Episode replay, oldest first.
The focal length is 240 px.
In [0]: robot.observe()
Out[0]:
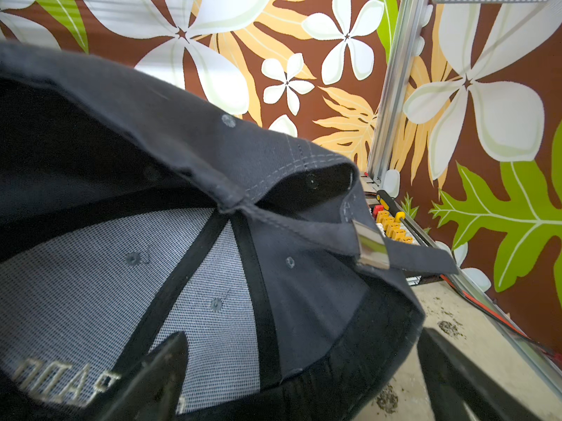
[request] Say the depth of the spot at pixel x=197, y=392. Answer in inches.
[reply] 5.5 inches.
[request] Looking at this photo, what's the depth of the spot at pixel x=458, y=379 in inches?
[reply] 2.7 inches.
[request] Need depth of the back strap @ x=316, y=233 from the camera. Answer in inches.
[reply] 3.5 inches.
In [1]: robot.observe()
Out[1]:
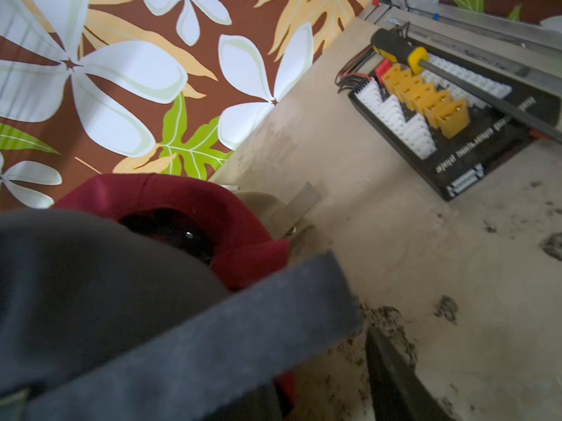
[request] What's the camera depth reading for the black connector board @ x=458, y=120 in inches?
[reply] 5.3 inches.
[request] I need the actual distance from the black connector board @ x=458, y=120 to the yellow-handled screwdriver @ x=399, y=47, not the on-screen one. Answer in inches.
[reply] 3.3 inches.
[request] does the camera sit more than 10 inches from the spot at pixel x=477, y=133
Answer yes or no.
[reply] No.
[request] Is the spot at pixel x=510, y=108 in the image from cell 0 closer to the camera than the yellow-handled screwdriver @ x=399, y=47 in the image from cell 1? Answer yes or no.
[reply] No.
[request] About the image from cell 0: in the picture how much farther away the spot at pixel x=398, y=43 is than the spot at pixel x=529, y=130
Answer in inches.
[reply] 7.0 inches.
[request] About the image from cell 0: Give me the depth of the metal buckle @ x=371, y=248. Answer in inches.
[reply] 3.9 inches.
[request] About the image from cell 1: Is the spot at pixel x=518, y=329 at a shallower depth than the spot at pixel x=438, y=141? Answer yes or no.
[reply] Yes.
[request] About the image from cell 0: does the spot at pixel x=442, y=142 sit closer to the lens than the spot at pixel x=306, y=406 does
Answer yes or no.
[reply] No.
